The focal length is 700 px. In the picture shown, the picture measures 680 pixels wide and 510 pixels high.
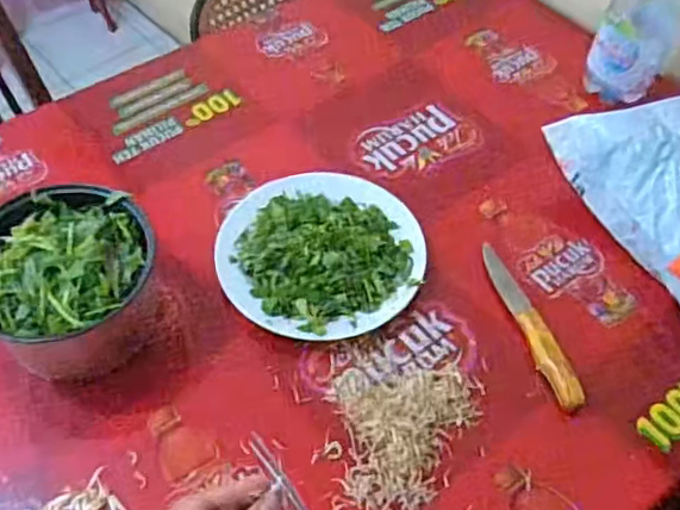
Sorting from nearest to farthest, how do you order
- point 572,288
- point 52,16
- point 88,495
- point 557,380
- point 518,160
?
point 88,495 < point 557,380 < point 572,288 < point 518,160 < point 52,16

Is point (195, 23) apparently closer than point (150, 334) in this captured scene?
No

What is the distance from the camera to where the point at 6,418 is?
63.6 cm

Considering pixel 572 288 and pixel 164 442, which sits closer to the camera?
pixel 164 442

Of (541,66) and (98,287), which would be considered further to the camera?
(541,66)

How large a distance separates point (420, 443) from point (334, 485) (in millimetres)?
87

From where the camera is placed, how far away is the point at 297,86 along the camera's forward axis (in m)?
0.942

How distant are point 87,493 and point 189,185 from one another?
38.1 cm

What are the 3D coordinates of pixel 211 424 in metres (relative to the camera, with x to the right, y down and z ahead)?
(-0.121, 0.159, 0.649)

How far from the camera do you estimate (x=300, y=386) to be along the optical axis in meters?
0.676

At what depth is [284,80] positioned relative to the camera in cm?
94.5

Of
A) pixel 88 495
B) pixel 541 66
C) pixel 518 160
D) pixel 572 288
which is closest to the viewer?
pixel 88 495

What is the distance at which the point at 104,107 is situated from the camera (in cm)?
89.6

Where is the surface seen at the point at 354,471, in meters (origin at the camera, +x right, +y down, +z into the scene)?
(0.012, 0.192, 0.621)

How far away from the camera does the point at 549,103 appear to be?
94.0 cm

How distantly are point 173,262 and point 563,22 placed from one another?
651 mm

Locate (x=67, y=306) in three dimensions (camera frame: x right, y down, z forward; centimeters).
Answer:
(-24.0, 4.6, 60.1)

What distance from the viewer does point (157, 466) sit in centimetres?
61.8

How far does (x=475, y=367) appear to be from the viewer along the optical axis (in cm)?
68.6

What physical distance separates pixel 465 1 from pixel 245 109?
388 mm

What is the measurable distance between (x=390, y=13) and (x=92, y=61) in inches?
50.84

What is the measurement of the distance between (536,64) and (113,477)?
0.745 metres

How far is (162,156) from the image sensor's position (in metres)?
0.858
